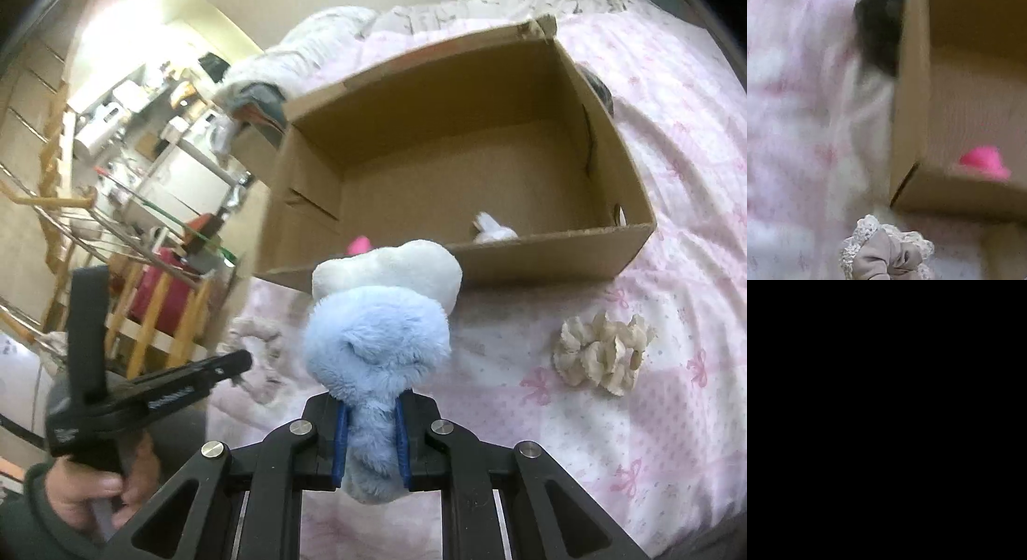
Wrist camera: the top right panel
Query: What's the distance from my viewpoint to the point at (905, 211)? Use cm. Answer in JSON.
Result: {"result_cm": 22.3}
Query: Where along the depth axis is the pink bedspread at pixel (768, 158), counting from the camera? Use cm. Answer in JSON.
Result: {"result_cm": 22.6}
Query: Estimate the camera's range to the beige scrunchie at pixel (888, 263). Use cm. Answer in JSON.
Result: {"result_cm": 11.1}
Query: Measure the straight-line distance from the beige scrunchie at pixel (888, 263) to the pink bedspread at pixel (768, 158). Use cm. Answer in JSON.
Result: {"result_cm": 15.0}
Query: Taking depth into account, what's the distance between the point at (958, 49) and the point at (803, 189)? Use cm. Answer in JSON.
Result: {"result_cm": 21.0}
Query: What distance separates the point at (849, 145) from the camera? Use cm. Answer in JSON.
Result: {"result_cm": 25.4}
